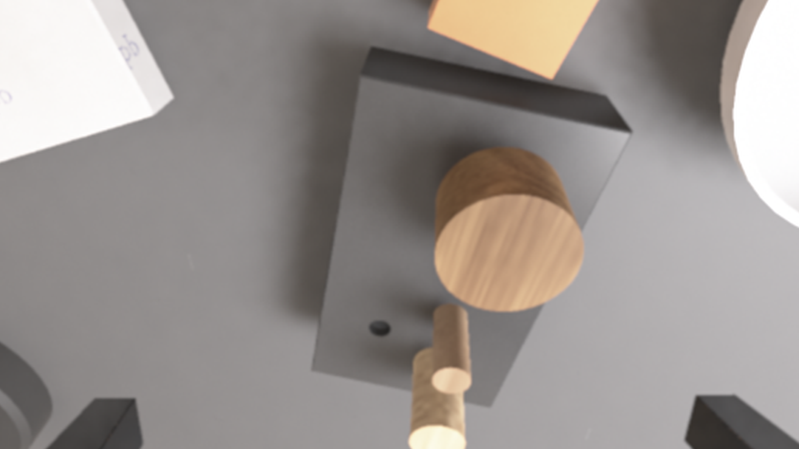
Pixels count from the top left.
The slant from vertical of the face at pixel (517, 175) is 0°.
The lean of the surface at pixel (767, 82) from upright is 57°.
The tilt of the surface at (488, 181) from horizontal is 90°.
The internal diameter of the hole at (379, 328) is 7 millimeters.
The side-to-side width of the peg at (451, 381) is 10 millimeters.
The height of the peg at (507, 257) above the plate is 23 millimeters.
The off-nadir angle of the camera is 33°.
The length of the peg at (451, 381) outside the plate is 26 millimeters.
